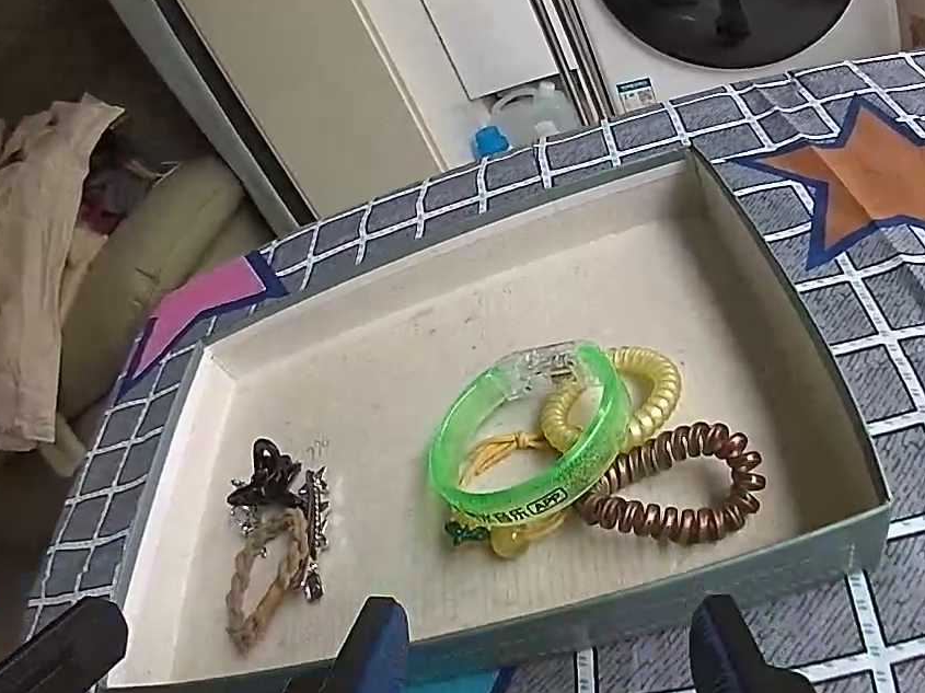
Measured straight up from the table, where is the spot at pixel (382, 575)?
0.0 cm
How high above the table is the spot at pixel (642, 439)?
1.6 cm
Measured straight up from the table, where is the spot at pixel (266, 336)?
1.9 cm
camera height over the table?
19.1 cm
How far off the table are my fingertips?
7.3 cm
